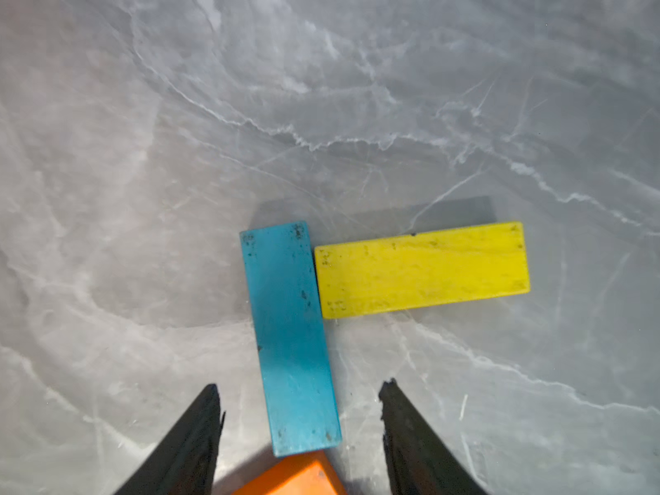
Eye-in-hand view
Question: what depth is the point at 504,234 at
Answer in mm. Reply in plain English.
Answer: Measured from the camera, the point at 504,234 is 128 mm away.

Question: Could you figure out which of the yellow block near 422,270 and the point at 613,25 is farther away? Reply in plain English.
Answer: Comparing the yellow block near 422,270 with the point at 613,25, the object at greater depth is the point at 613,25.

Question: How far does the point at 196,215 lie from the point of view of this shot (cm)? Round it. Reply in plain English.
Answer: The z-distance from the camera to the point at 196,215 is 13 cm.

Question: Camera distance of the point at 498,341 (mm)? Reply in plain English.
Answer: The point at 498,341 lies at roughly 143 mm from the camera.

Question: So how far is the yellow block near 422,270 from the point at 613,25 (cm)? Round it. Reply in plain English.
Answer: The yellow block near 422,270 and the point at 613,25 are 15 cm apart.

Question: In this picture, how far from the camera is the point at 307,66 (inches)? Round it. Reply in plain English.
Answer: The point at 307,66 is at a depth of 5 in.

